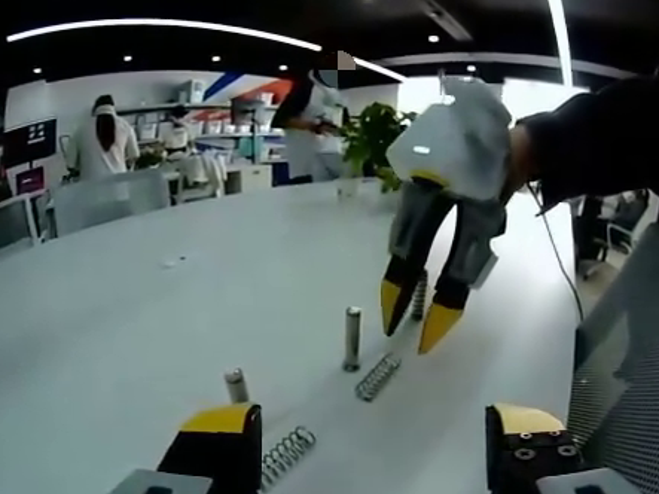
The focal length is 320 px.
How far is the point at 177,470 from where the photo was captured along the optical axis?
0.201ft

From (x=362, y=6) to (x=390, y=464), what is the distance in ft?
14.730

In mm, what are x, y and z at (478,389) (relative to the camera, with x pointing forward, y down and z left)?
(225, 119, -125)

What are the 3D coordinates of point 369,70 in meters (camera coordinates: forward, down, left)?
(4.984, -3.174, -0.653)

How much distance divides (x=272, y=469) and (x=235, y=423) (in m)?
0.108

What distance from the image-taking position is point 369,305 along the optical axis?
368mm

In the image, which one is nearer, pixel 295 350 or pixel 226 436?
pixel 226 436

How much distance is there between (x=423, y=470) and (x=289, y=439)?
0.301 ft

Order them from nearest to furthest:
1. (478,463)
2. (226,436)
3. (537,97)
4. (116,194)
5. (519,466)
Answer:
(519,466) < (226,436) < (478,463) < (116,194) < (537,97)

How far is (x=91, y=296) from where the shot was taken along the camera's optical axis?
1.193 ft

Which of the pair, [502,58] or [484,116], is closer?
[484,116]

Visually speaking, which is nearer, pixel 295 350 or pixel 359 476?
pixel 359 476

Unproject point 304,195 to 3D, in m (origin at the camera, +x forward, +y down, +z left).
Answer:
(1.114, -0.184, 0.091)

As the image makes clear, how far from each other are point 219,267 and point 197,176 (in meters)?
2.185

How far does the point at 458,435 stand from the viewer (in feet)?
0.592

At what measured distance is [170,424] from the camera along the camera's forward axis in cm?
18.4

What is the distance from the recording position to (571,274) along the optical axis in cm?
45.8

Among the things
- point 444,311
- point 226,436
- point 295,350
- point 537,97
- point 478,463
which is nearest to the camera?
point 226,436

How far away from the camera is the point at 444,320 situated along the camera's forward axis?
0.232 meters

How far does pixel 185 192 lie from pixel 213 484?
2615mm

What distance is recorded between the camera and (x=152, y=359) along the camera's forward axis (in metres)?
0.254

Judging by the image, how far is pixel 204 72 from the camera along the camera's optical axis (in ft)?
12.996

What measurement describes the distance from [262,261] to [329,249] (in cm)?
12.7
